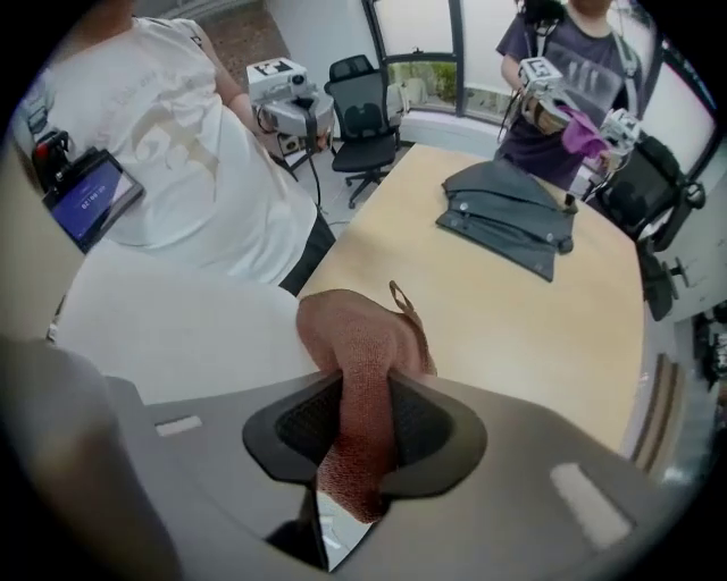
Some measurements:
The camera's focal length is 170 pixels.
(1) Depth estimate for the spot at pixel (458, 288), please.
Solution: 34 centimetres, roughly.
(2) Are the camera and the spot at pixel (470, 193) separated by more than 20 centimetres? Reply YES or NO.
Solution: YES
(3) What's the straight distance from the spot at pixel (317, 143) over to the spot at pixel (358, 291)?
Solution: About 29 centimetres apart.
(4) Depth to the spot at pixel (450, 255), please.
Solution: Around 37 centimetres.
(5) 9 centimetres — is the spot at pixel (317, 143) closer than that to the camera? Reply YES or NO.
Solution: NO
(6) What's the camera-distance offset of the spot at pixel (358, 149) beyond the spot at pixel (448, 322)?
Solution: The spot at pixel (358, 149) sits 97 centimetres further back.
